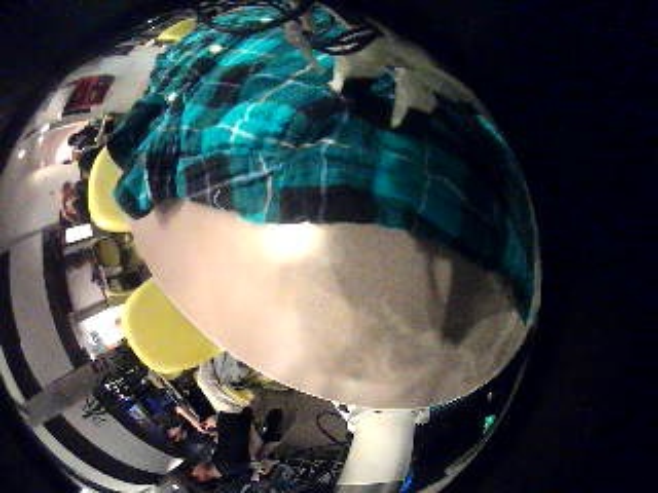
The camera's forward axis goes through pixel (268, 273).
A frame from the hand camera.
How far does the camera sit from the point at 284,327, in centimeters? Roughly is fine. 11 cm
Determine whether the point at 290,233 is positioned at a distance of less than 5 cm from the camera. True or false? False
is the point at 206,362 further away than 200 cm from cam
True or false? False
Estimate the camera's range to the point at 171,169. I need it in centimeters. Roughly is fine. 9 cm
